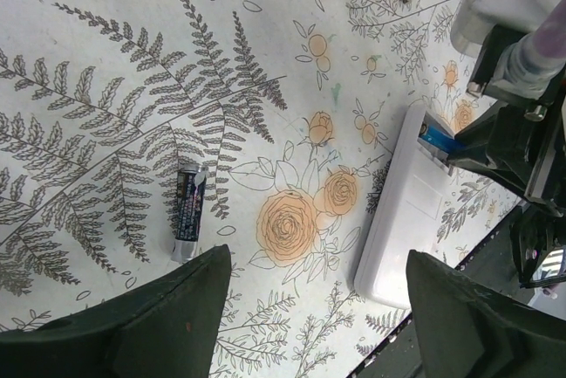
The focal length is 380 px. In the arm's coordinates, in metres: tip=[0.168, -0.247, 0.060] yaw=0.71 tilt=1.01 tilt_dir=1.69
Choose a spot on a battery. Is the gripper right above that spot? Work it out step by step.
Battery: at (193, 178)
Spot straight below the gripper: (252, 243)
Gap right in the picture ≈ -0.034 m
Gap up in the picture ≈ 0.033 m
Picture right, in the arm's axes = (cos(yaw), sin(yaw)) = (cos(0.71), sin(0.71)) = (0.758, 0.652)
Picture up, in the arm's axes = (-sin(yaw), cos(yaw)) = (-0.652, 0.758)
Move = gap right · picture right + gap up · picture up = -0.034 · (0.758, 0.652) + 0.033 · (-0.652, 0.758) = (-0.047, 0.003) m
Goal = tip + move = (0.168, -0.247) + (-0.047, 0.003) = (0.121, -0.244) m
Distance to move = √((-0.047)² + 0.003²) = 0.047 m
Lined up (within 0.02 m)? 0.047 ≥ 0.02, so no
